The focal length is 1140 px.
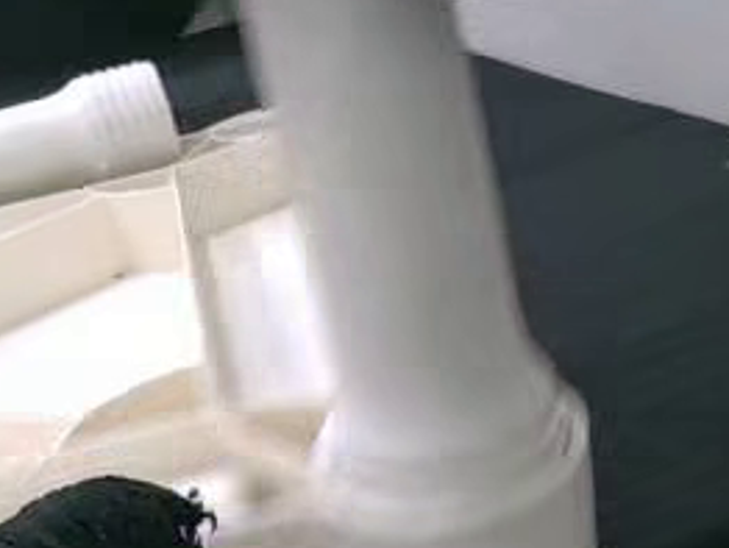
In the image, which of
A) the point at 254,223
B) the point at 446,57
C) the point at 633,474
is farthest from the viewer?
the point at 254,223

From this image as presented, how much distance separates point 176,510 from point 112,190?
42.4 centimetres

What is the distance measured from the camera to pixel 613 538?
0.262 m

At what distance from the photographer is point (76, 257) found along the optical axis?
47.4cm

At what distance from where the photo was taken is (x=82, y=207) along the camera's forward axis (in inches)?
19.54

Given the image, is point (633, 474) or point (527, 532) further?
point (633, 474)

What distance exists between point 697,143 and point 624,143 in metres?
0.035

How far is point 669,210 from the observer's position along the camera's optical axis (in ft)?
1.470

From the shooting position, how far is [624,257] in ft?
1.355

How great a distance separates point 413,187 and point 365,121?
1.5 cm

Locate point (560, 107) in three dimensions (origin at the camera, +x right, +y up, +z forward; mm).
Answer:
(106, 87, 614)

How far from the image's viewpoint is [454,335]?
0.728ft

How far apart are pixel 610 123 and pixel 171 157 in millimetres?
212

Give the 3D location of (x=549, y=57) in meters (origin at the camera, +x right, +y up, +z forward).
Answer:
(0.105, 0.120, 0.649)

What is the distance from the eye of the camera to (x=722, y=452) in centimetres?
28.6

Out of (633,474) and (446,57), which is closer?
(446,57)

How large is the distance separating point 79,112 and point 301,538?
1.064 feet

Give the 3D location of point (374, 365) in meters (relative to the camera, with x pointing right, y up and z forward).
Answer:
(0.002, -0.019, 0.226)

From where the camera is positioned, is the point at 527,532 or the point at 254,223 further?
the point at 254,223

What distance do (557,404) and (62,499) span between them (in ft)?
0.551

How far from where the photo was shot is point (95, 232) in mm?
487

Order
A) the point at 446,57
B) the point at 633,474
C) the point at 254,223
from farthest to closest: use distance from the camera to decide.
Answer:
the point at 254,223, the point at 633,474, the point at 446,57

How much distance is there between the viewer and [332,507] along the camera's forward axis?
239 mm
